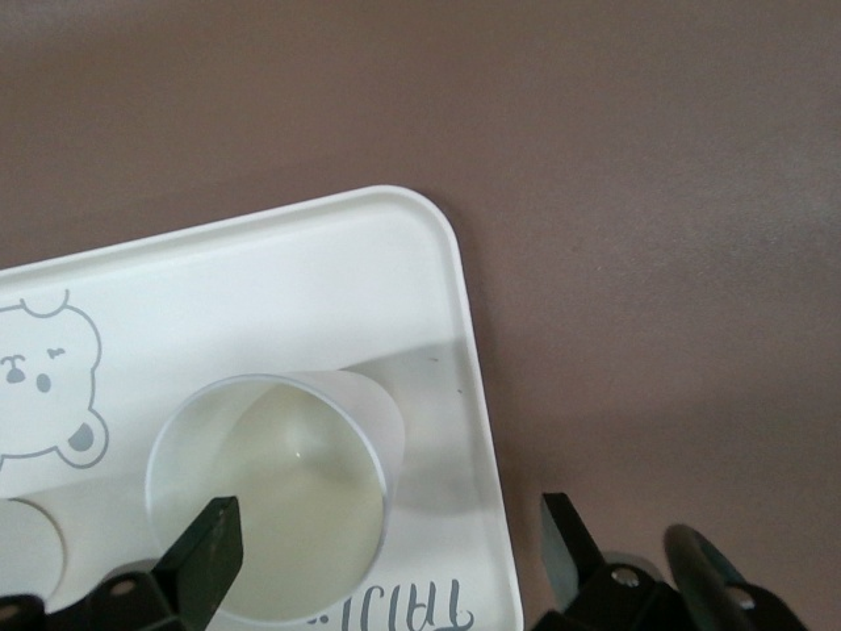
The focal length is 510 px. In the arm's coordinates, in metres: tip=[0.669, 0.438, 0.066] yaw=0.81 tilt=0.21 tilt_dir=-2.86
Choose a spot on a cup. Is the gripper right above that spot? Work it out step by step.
Cup: pixel (305, 446)
Where the gripper would land: (390, 502)
Offset right in the picture ≈ -0.055 m
Offset up in the picture ≈ 0.000 m
Picture right, in the arm's axes = (cos(yaw), sin(yaw)) = (cos(0.81), sin(0.81)) = (0.689, 0.724)
Picture up, in the arm's axes = (-sin(yaw), cos(yaw)) = (-0.724, 0.689)
Move = offset right × picture right + offset up × picture up = -0.055 × (0.689, 0.724) + 0.000 × (-0.724, 0.689) = (-0.038, -0.040) m
Target = tip + move = (0.669, 0.438) + (-0.038, -0.040) = (0.631, 0.398) m
Distance to move = √((-0.038)² + (-0.040)²) = 0.055 m
Lined up (within 0.02 m)? 0.055 ≥ 0.02, so no
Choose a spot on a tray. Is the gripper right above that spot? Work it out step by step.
Tray: pixel (346, 281)
Where the gripper would land: (390, 502)
Offset right in the picture ≈ -0.035 m
Offset up in the picture ≈ 0.076 m
Picture right, in the arm's axes = (cos(yaw), sin(yaw)) = (cos(0.81), sin(0.81)) = (0.689, 0.724)
Picture up, in the arm's axes = (-sin(yaw), cos(yaw)) = (-0.724, 0.689)
Move = offset right × picture right + offset up × picture up = -0.035 × (0.689, 0.724) + 0.076 × (-0.724, 0.689) = (-0.079, 0.027) m
Target = tip + move = (0.669, 0.438) + (-0.079, 0.027) = (0.590, 0.465) m
Distance to move = √((-0.079)² + 0.027²) = 0.083 m
Lined up (within 0.02 m)? 0.083 ≥ 0.02, so no
